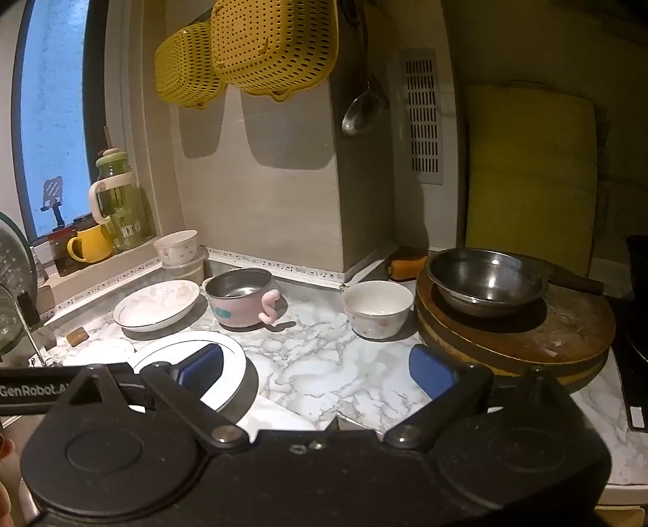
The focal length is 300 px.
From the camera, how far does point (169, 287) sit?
640 mm

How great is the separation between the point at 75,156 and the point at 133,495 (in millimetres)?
845

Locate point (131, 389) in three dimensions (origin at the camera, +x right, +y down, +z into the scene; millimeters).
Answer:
(-58, 36, 77)

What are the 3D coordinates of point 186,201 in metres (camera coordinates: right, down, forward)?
(-0.339, -0.192, 0.715)

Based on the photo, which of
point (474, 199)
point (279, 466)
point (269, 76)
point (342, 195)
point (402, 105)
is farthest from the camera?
point (474, 199)

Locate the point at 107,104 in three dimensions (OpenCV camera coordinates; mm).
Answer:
(-556, -453, 561)

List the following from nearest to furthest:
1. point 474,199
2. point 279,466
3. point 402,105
point 279,466, point 402,105, point 474,199

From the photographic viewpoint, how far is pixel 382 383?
373mm

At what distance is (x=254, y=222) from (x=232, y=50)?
0.34m

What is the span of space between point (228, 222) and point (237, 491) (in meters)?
0.65

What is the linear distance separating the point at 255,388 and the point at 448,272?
1.089 feet

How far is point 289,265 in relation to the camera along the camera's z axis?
586 millimetres

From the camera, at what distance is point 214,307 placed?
19.44 inches

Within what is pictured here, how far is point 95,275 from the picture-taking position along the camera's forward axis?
0.57m

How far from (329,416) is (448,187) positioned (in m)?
0.50

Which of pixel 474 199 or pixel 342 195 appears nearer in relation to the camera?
pixel 342 195

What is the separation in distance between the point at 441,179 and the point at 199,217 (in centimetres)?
57.1

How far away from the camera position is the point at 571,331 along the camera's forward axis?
1.012ft

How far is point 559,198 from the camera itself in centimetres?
49.5

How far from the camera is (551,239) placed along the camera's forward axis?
53.0 centimetres

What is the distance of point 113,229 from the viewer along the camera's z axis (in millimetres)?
600

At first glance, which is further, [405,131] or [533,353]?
[405,131]

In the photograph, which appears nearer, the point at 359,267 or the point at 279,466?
the point at 279,466
